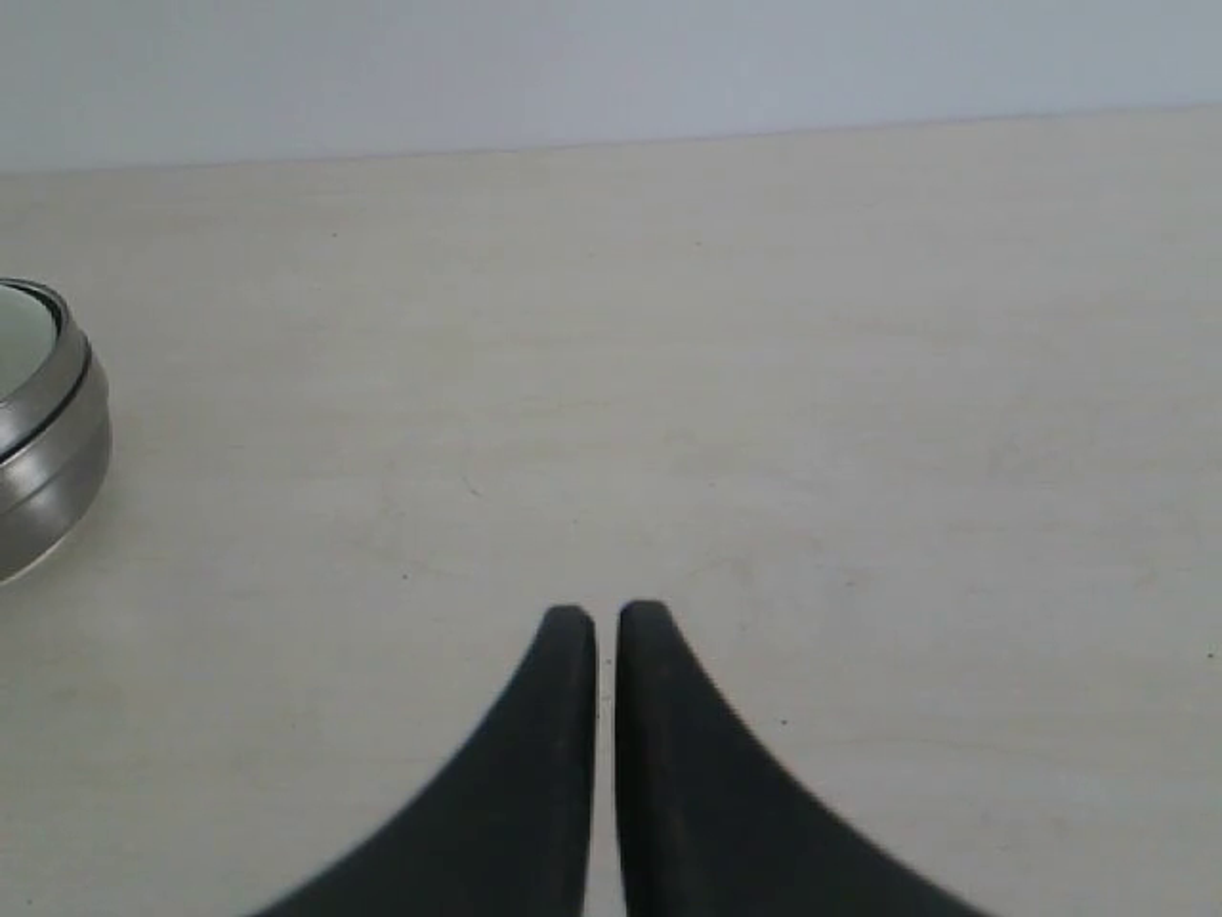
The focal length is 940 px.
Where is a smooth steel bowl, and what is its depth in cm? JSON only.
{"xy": [58, 415], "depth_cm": 35.4}
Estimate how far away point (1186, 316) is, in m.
0.44
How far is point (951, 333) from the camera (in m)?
0.44
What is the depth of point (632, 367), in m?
0.45
